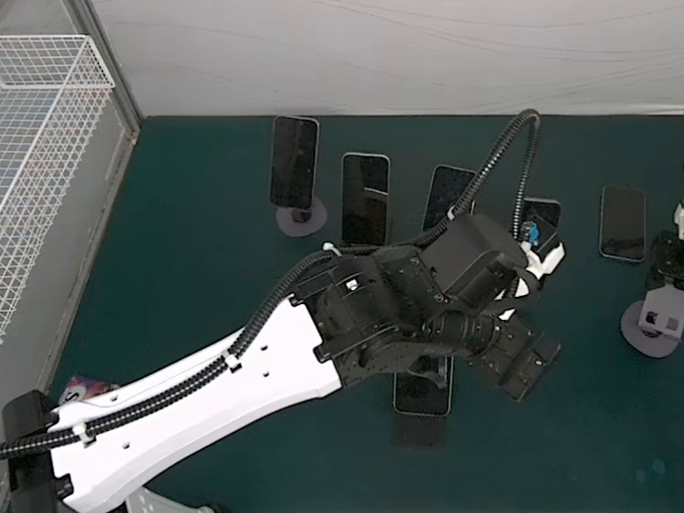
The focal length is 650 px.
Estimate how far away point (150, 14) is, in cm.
108.2
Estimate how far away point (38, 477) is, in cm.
44.9
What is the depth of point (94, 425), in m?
0.403
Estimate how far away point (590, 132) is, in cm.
123.7
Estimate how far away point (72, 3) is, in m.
1.032
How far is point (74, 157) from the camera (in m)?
0.740
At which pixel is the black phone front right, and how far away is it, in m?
(623, 211), 1.103 m
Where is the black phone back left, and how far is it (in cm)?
(296, 186), 102.8 cm
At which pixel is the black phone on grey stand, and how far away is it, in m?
(454, 183), 0.974 m
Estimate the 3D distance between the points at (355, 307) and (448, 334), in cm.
9.6
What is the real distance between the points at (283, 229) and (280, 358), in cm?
66.3
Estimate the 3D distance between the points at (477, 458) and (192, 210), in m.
0.615
